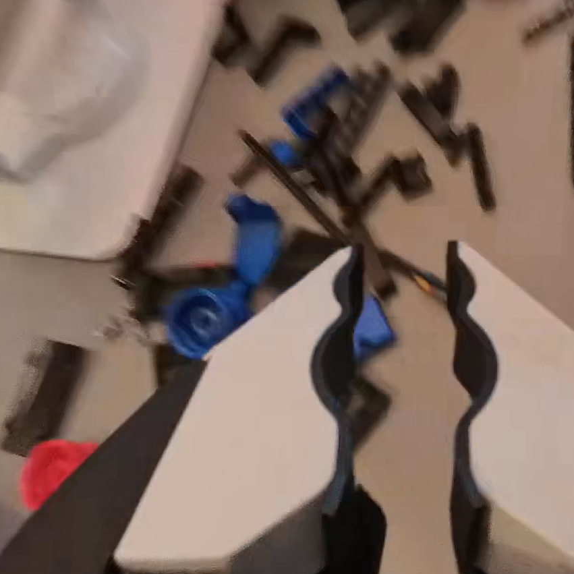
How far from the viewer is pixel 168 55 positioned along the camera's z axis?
1.154 feet

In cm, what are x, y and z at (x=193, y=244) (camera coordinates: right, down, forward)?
(-4.2, -2.1, 29.6)

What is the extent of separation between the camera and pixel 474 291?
0.351 ft

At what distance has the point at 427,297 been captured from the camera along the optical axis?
8.70 inches

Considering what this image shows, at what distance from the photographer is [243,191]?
29.1 centimetres

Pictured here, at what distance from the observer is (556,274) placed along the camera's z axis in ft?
0.644

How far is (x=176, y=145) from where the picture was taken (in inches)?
12.85

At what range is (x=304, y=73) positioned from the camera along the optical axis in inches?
11.76

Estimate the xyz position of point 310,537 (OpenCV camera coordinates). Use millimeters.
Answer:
(4, 32, 70)

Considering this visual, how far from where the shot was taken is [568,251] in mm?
197

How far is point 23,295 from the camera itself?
345 millimetres
